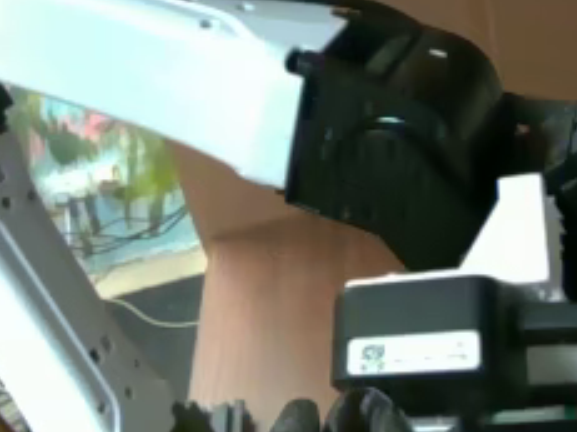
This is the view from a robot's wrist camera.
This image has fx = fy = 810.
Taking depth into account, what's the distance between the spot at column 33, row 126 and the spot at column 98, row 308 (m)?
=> 2.324 m
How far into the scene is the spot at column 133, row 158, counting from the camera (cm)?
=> 268.2 cm
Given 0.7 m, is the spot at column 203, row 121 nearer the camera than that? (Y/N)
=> Y
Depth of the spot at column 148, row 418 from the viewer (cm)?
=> 45.7 cm
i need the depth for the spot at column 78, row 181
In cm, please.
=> 272.2 cm
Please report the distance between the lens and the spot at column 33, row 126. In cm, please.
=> 263.4 cm
